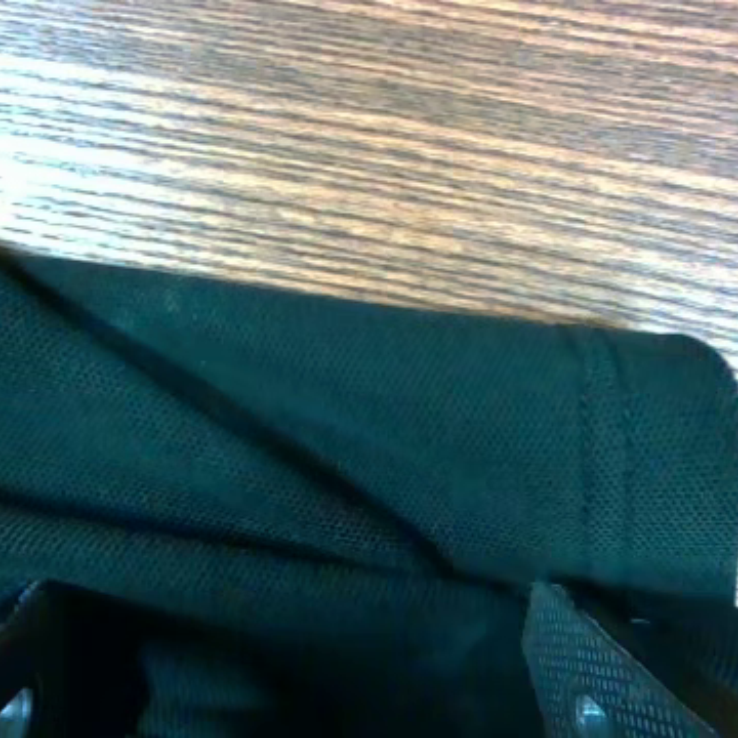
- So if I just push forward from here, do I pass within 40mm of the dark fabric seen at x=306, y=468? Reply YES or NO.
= YES
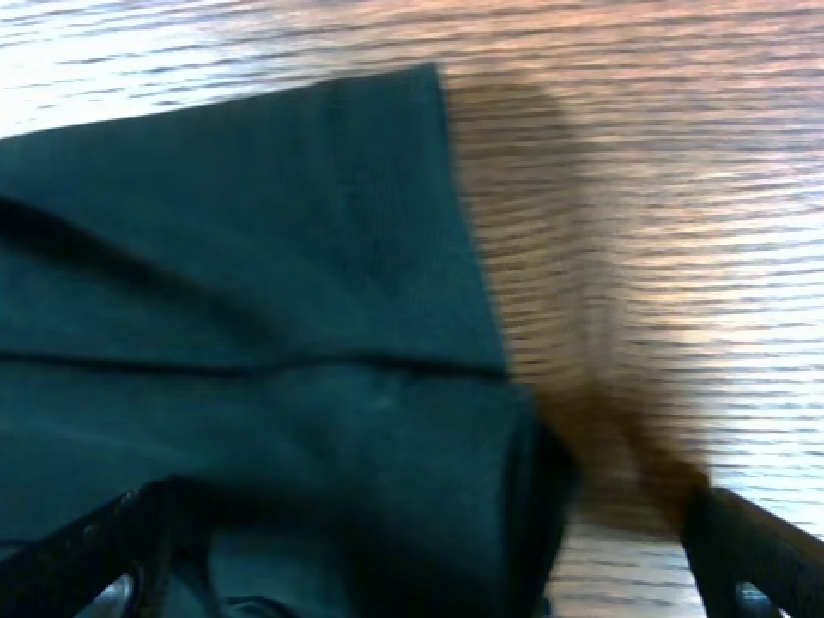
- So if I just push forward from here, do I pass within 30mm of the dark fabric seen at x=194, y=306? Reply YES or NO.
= NO
